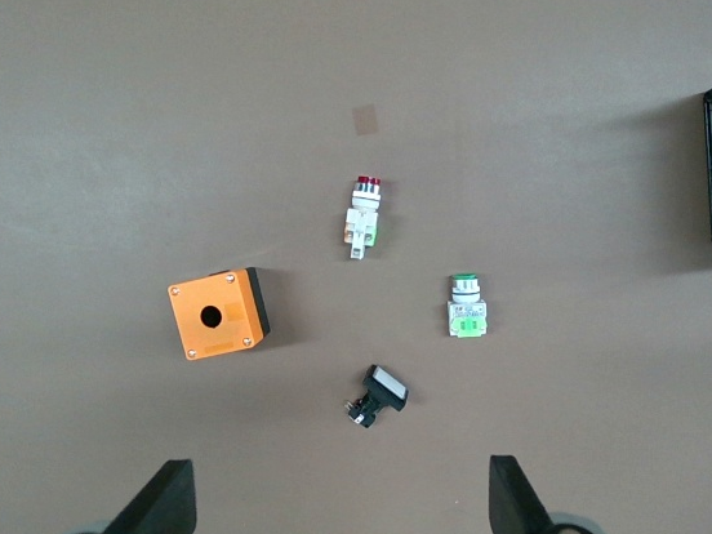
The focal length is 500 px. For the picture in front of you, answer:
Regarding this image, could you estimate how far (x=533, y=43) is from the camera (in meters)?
0.50

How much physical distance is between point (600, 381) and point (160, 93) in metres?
0.56

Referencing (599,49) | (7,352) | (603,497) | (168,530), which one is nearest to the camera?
(168,530)

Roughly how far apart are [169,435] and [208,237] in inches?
9.21

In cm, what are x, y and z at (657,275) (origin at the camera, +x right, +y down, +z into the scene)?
(31.8, 0.9, 51.1)

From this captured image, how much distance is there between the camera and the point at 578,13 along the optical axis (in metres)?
0.49

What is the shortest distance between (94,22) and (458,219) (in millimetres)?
436

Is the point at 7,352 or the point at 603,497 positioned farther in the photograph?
the point at 7,352

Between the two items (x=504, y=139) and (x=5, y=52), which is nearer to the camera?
(x=504, y=139)

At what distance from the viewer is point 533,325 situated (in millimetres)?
528

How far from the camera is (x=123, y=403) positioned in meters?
0.58

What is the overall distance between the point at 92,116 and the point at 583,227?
0.54 metres

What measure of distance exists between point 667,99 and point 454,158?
0.22 metres

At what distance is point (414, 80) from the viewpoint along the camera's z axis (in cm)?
51.6

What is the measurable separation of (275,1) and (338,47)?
0.261 feet

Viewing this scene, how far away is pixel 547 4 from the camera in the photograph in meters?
0.50

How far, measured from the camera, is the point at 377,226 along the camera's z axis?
21.01 inches

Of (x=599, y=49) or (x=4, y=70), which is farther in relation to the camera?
(x=4, y=70)

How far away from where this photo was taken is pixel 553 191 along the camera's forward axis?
513mm

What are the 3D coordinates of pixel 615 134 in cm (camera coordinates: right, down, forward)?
(26.6, -13.6, 50.2)

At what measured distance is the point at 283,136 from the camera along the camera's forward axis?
0.53 meters

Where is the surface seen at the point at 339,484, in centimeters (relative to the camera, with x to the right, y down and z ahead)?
(-1.8, 24.9, 56.6)

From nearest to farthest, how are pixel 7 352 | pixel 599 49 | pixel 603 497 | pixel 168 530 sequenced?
pixel 168 530 → pixel 599 49 → pixel 603 497 → pixel 7 352
